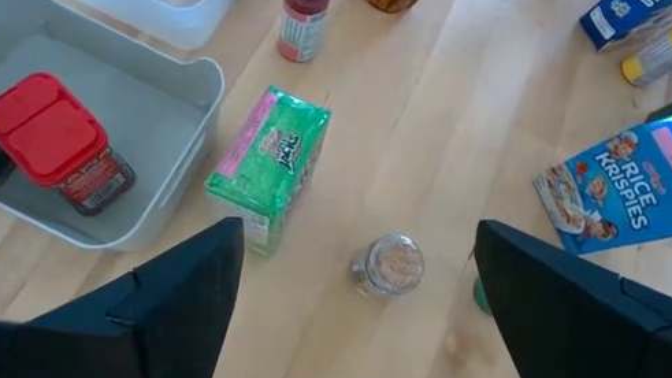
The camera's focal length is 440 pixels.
> Out of the red-capped bottle at pixel (x=303, y=4) and the green box at pixel (x=273, y=163), which is closer to where the gripper's fingertips are?
The green box.
> Moving the red-capped bottle at pixel (x=303, y=4) toward the red-lidded jar at pixel (x=55, y=144): up or down, as seen in the picture?
Down.
> If the green box at pixel (x=273, y=163) stays put, which way does the red-lidded jar at pixel (x=55, y=144) go to reach it, right or left?
Right.
